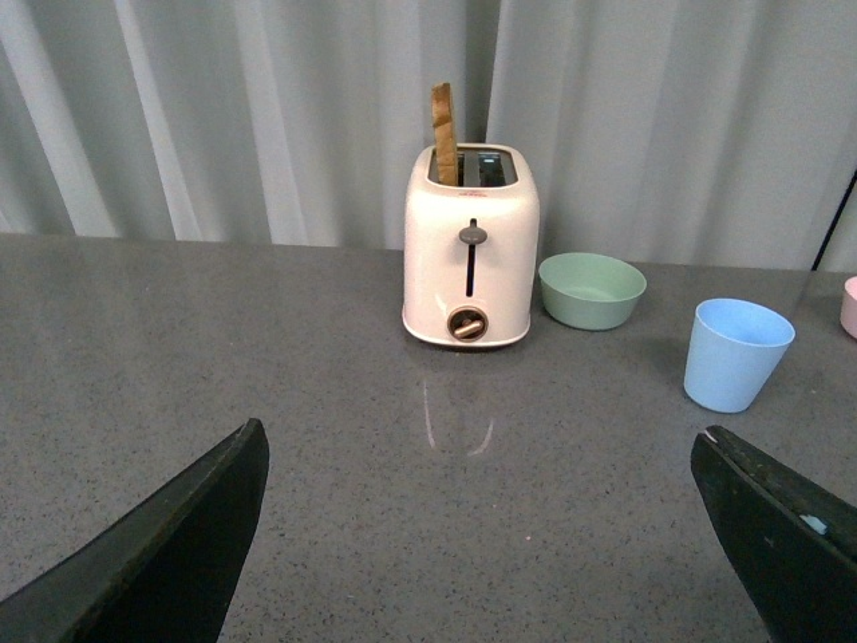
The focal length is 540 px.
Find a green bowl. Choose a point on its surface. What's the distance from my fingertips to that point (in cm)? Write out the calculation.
Where the fingertips would meet: at (475, 441), depth ≈ 10.2 cm
Green bowl: at (608, 288), depth ≈ 65.4 cm
Forward = object depth − fingertip depth = 65.4 − 10.2 = 55.2 cm
Right of the fingertips ≈ 21.2 cm
Down from the fingertips ≈ -7.1 cm
Straight-line distance = √(forward² + right² + down²) = √(55.2² + 21.2² + (-7.1)²) = 59.6 cm
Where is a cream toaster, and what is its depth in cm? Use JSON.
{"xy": [472, 231], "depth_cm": 46.0}
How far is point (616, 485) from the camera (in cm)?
40.8
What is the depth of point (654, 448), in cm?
44.3
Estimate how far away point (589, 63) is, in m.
0.630
